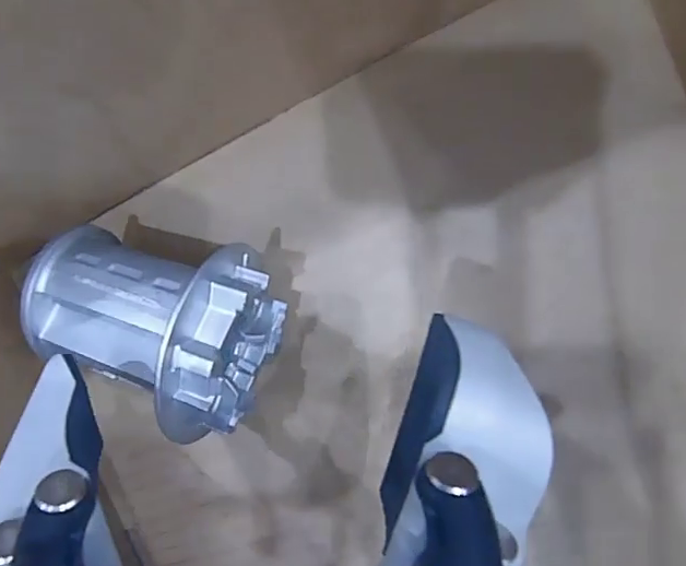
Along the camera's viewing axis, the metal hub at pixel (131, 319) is 5.5 inches out.
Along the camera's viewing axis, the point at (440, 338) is 4.3 inches out.
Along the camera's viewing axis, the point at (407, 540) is 3.2 inches out.
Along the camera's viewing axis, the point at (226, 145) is 7.2 inches out.
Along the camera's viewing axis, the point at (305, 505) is 7.0 inches out.
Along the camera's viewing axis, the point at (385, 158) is 6.9 inches out.
